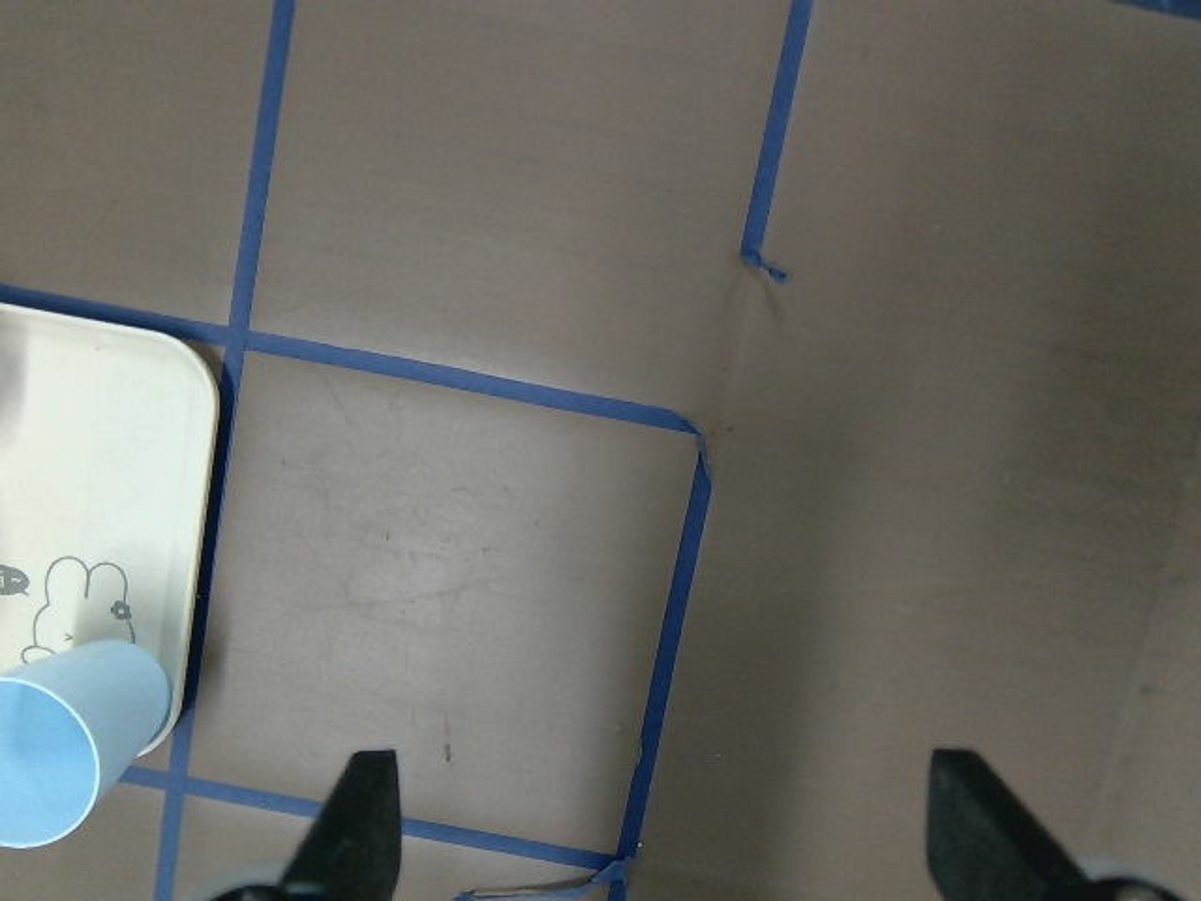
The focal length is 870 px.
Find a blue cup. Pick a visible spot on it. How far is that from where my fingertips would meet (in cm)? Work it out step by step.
Where the fingertips would meet: at (672, 766), depth ≈ 16.0 cm
Blue cup: at (81, 712), depth ≈ 37.1 cm
Ahead = object depth − fingertip depth = 37.1 − 16.0 = 21.1 cm
Right of the fingertips ≈ -23.6 cm
Down from the fingertips ≈ 5.3 cm
Total distance = √(ahead² + right² + down²) = √(21.1² + (-23.6)² + 5.3²) = 32.1 cm
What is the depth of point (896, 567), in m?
0.44
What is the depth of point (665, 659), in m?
0.45
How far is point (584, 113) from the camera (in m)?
0.41
